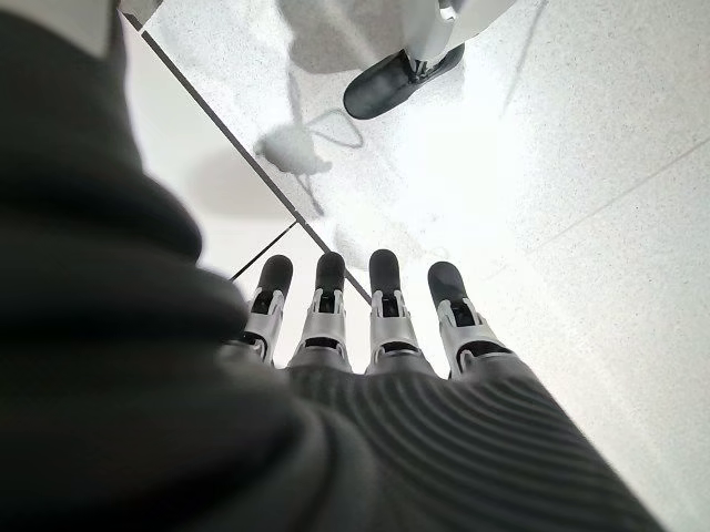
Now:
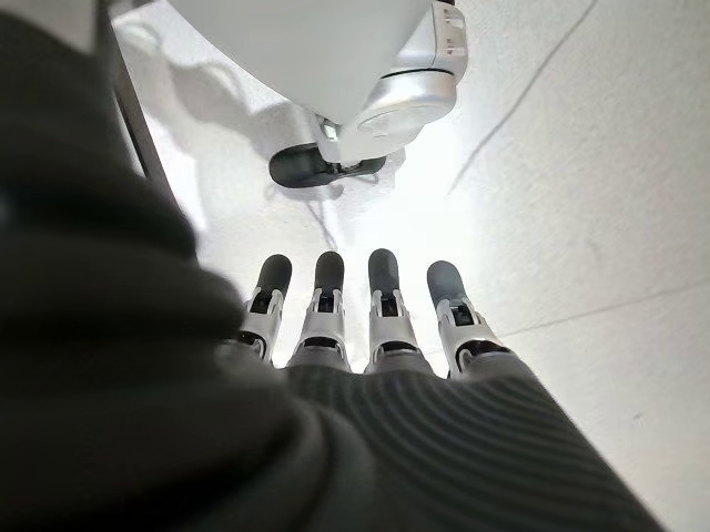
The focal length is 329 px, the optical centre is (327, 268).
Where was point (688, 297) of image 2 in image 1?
out of view
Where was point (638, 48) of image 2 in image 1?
out of view
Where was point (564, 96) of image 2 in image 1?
out of view
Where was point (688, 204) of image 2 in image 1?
out of view
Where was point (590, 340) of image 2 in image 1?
out of view
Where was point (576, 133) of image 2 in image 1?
out of view
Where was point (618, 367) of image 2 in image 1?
out of view
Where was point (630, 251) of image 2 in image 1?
out of view
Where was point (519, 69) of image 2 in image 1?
out of view
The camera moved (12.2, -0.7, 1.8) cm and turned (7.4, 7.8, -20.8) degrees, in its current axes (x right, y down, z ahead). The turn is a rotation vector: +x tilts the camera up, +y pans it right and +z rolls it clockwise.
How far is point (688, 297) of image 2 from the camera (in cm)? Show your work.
Same point in image 1: out of view, so can't triangulate
Estimated depth ≈ 47.0 cm
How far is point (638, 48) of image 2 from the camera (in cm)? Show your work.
Same point in image 1: out of view, so can't triangulate
Estimated depth ≈ 43.0 cm
